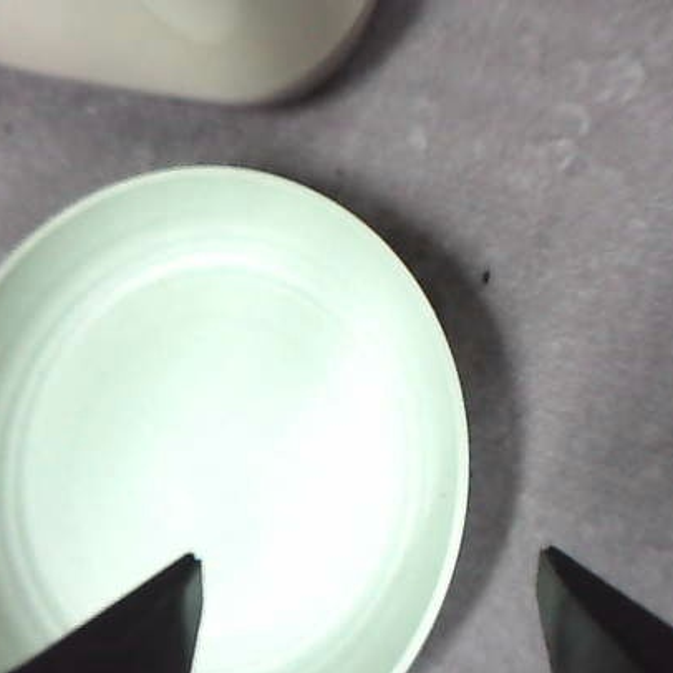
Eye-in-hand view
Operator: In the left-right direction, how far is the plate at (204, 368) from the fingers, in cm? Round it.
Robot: Left by 6 cm.
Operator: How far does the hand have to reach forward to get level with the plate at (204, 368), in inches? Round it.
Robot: 6 in.
